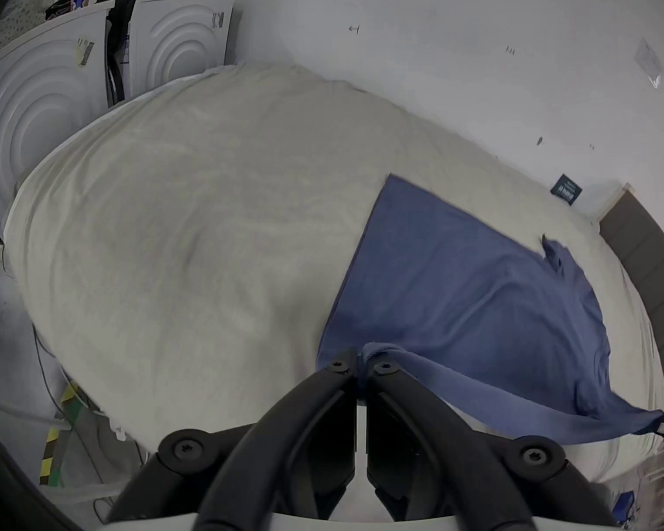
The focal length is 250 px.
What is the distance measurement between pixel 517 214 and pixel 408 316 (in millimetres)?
519

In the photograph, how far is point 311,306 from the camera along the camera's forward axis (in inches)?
10.97

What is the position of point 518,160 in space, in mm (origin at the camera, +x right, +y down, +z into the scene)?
(868, -483, 864)

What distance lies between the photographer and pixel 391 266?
1.096ft

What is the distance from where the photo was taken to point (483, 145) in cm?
89.5

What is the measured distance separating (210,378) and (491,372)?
1.099 feet

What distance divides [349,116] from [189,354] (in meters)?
0.678

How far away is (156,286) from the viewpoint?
24.4 cm

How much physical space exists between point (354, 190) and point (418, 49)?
0.855m

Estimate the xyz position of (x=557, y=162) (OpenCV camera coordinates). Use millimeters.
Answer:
(1066, -476, 771)

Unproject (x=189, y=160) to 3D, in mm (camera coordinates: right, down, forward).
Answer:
(-252, -171, 363)

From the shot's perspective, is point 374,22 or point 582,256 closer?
point 582,256

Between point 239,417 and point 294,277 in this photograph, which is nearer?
point 239,417

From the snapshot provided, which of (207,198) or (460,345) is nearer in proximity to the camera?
(460,345)

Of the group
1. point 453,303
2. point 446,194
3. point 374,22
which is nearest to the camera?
point 453,303

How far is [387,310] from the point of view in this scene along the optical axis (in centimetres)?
29.5

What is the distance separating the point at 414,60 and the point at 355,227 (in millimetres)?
922

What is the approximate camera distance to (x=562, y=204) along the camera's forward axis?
789 millimetres

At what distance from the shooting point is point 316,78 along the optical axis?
0.821 meters

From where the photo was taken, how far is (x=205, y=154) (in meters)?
0.381

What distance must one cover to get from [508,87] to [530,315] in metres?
0.970

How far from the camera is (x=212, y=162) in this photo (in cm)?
37.2

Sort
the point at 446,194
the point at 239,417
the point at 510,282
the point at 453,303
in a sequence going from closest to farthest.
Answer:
the point at 239,417 < the point at 453,303 < the point at 510,282 < the point at 446,194
